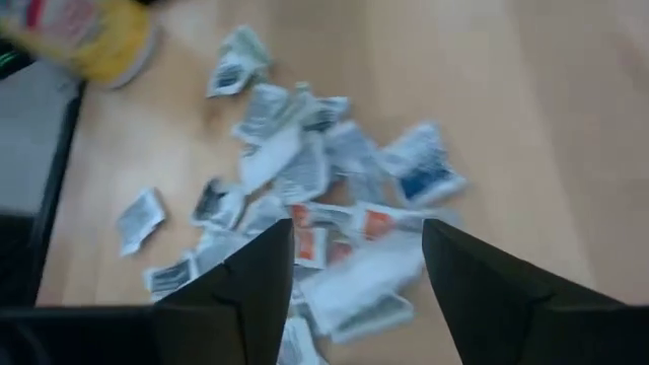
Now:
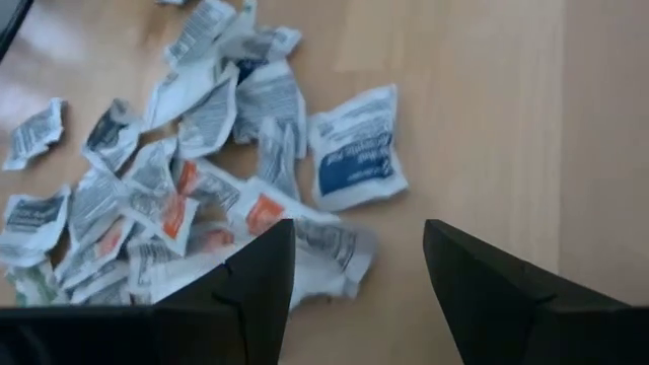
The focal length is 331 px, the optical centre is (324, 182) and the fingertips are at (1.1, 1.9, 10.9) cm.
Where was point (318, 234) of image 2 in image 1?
[418, 224]
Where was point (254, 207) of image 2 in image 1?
[364, 221]
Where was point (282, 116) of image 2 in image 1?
[360, 156]
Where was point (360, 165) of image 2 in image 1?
[427, 175]
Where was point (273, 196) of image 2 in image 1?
[376, 209]
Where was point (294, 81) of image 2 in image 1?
[361, 131]
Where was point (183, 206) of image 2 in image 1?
[312, 234]
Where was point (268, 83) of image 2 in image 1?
[340, 137]
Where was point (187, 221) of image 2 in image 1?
[320, 243]
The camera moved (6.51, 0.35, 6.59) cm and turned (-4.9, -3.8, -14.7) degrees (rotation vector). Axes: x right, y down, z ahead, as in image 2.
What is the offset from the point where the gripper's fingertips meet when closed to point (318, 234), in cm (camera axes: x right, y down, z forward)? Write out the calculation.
Same point in image 1: (418, 224)
Lens distortion: small
With the camera's turn undone = (418, 224) rotated by (4.9, 3.8, 14.7) degrees = (430, 222)
Parallax in x = 430 - 318 = 112 px
Pixels from centre = 430 - 324 = 106 px
Depth = (focal length × move right - pixels from centre × move ahead) / parallax = (331 × 6.51 - 106 × 6.59) / 112 = (2154.81 - 698.54) / 112 = 1456.27 / 112 = 13.0 cm
Right of the camera = (x - centre x) × depth / focal length = (318 - 324) × 13.0 / 331 = -0.2 cm
Down from the camera = (y - centre y) × depth / focal length = (234 - 182) × 13.0 / 331 = 2.0 cm
Offset = (right, down, depth) - fingertips = (-0.2, 2.0, 13.0) - (1.1, 1.9, 10.9) = (-1.3, 0.1, 2.1) cm
Between the fingers? no
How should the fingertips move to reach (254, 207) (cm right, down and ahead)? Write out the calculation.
Same point in image 1: (364, 221)
Lens distortion: small
With the camera's turn undone = (364, 221) rotated by (4.9, 3.8, 14.7) degrees = (378, 205)
Parallax in x = 378 - 254 = 124 px
Pixels from centre = 378 - 324 = 54 px
Depth = (focal length × move right - pixels from centre × move ahead) / parallax = (331 × 6.51 - 54 × 6.59) / 124 = (2154.81 - 355.86) / 124 = 1798.95 / 124 = 14.5 cm
Right of the camera = (x - centre x) × depth / focal length = (254 - 324) × 14.5 / 331 = -3.1 cm
Down from the camera = (y - centre y) × depth / focal length = (207 - 182) × 14.5 / 331 = 1.1 cm
Offset = (right, down, depth) - fingertips = (-3.1, 1.1, 14.5) - (1.1, 1.9, 10.9) = (-4.2, -0.8, 3.6) cm
Between the fingers? no
